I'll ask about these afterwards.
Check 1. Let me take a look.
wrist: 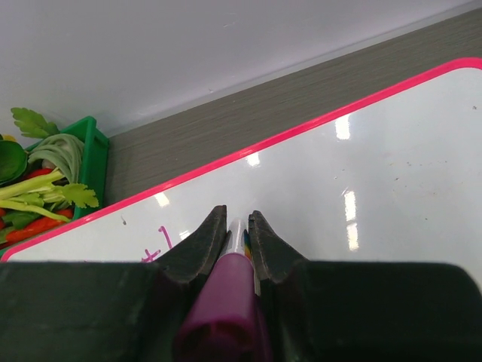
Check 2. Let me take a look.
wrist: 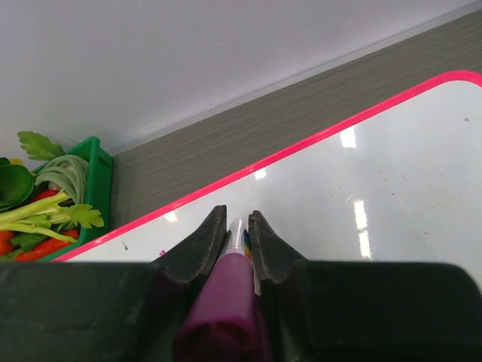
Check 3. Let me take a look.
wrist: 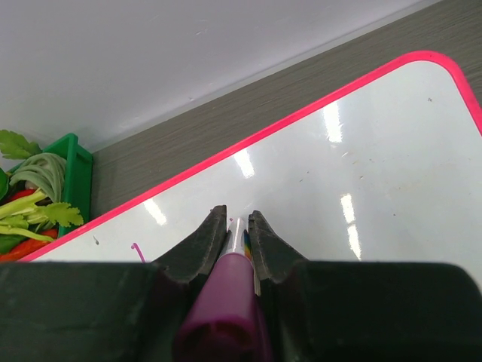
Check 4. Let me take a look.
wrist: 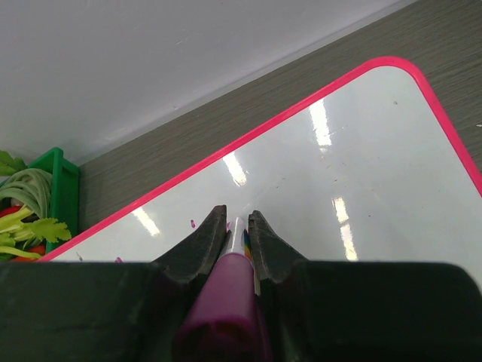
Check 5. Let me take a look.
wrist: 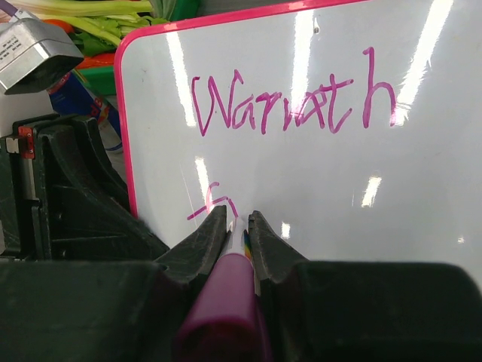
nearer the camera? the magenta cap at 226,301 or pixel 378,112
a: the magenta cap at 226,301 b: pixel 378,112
a
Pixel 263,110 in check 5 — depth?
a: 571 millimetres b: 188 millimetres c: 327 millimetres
b
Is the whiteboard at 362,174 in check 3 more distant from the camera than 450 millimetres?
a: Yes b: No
b
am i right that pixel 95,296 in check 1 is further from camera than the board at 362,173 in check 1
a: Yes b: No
b
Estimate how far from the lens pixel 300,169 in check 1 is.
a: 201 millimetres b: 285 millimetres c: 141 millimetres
a
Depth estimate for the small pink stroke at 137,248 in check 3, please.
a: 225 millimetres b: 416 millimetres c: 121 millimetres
a
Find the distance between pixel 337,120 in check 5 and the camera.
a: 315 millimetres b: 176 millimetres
b
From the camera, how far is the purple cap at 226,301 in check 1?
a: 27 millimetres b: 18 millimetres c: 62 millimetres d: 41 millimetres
c
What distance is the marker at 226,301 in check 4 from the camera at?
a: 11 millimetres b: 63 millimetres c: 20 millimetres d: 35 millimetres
b
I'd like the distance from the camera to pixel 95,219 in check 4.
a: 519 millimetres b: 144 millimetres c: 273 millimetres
a
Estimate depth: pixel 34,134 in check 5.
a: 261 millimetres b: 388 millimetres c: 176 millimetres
c
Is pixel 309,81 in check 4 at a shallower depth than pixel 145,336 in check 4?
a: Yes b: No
b
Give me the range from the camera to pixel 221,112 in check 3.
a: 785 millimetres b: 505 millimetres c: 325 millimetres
b
